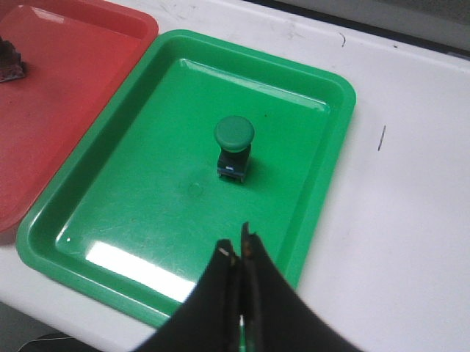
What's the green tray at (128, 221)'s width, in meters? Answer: Around 0.256 meters.
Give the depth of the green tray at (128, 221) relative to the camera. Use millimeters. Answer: Around 372 millimeters.
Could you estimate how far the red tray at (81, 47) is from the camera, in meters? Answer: Around 0.490 meters.
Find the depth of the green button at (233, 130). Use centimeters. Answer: Around 33.8 centimeters.
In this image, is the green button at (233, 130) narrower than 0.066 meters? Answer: Yes.
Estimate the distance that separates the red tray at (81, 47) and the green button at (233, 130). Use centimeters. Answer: Around 28.5 centimeters.
